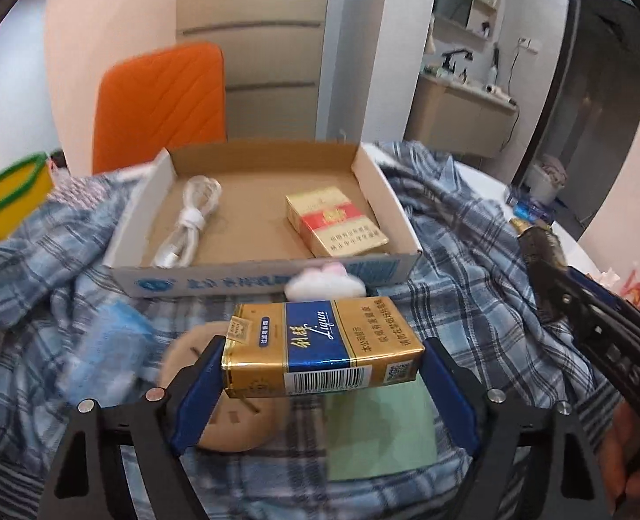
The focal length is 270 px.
Check: the cardboard box at (382, 184) nearer than 60 cm to camera? Reply YES or NO. Answer: YES
Distance between the red-and-gold cigarette pack at (336, 226) and the pale green square sheet at (382, 430) please
[cm] Answer: 16 cm
Is the light blue packet at (105, 347) less than 20 cm away from where the picture was taken? Reply YES or NO. Answer: YES
What's the distance to the pale green square sheet at (382, 430) from the camera position in cm? Answer: 13 cm
Of the red-and-gold cigarette pack at (336, 226) and the round tan disc at (237, 426), which lies nearer to the camera? Answer: the round tan disc
please estimate depth for the gold-and-blue cigarette pack at (323, 347)
[cm] Answer: 11 cm
Can you estimate how far the gold-and-blue cigarette pack at (323, 347) is from the pink bow at (325, 283) in cm? Answer: 6 cm
I'm checking: the orange chair at (162, 105) further than 30 cm from the camera? Reply YES or NO. Answer: YES
